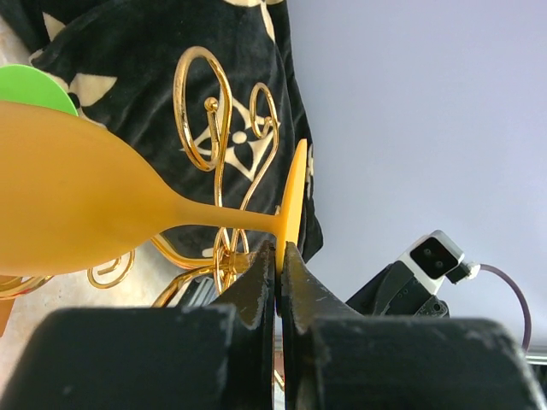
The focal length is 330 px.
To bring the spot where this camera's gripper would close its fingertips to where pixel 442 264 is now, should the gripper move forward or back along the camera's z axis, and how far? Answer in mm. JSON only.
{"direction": "forward", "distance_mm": 221}

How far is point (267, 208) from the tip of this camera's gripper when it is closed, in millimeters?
428

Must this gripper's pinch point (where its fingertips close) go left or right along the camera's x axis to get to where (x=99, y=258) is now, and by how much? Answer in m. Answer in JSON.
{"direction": "left", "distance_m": 0.076}

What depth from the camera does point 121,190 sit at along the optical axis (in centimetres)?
13.6

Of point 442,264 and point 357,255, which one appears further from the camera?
point 357,255

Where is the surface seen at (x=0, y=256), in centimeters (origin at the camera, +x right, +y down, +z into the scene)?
(-10.2, 1.9, 12.2)

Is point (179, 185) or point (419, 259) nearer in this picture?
point (419, 259)

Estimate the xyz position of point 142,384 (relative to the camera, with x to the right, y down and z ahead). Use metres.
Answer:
(-0.012, 0.016, 0.030)

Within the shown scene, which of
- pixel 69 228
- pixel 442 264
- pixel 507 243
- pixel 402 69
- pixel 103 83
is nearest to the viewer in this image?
pixel 69 228

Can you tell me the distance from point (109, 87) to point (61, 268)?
36.6 cm

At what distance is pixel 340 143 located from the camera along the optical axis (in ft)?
2.159

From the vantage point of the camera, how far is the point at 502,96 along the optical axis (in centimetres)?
56.0

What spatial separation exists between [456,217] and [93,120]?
2.239 ft

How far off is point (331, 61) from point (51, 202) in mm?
560

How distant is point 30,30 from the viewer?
15.92 inches

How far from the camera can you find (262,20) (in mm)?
488

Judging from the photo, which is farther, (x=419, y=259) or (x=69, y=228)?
(x=419, y=259)

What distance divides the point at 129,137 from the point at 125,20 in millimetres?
155

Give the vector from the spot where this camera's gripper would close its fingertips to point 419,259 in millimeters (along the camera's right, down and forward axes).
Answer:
(160, 42, 230)

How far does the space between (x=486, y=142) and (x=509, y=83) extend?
103 millimetres

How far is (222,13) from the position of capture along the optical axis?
0.436 m

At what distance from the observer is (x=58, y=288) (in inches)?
17.34

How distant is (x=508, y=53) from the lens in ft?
1.739

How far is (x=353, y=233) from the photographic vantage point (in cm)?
75.8

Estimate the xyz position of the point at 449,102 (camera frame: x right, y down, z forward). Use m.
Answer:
(0.303, -0.181, 0.583)

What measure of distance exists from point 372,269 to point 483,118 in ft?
1.312

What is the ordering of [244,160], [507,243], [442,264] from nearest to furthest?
[442,264]
[244,160]
[507,243]
